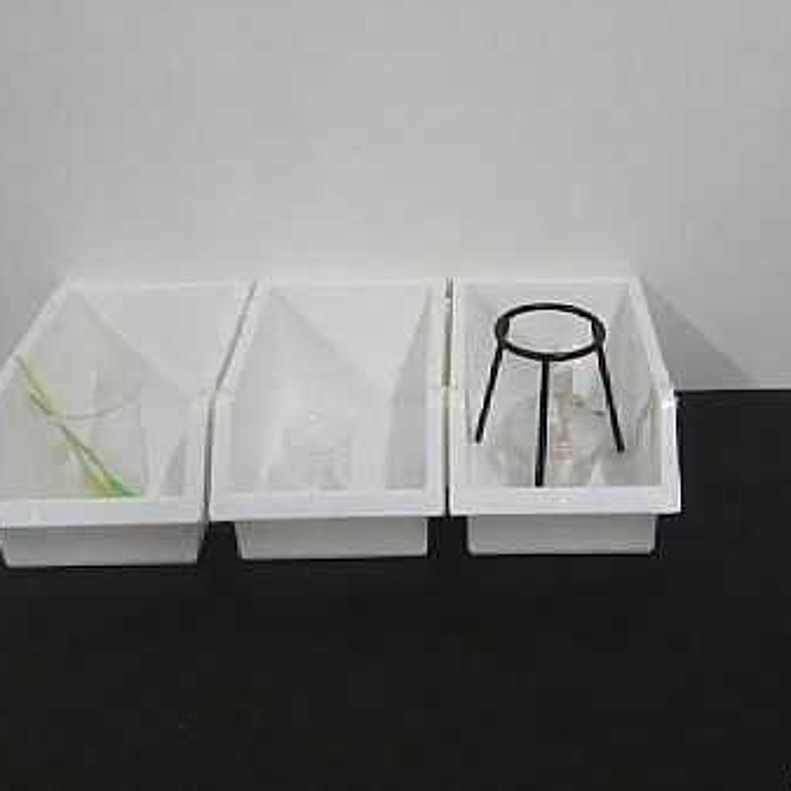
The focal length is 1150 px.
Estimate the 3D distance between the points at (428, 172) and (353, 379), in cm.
18.9
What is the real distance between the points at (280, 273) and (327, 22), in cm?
20.9
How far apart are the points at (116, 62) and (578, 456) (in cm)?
45.9
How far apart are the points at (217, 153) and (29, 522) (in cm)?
30.4
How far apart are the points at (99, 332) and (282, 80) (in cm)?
26.3
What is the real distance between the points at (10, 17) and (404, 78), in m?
0.295
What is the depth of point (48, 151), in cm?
89.8
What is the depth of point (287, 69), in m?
0.874
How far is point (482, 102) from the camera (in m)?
0.893
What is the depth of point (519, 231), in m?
0.937
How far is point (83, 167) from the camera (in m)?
0.902
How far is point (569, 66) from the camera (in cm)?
88.0
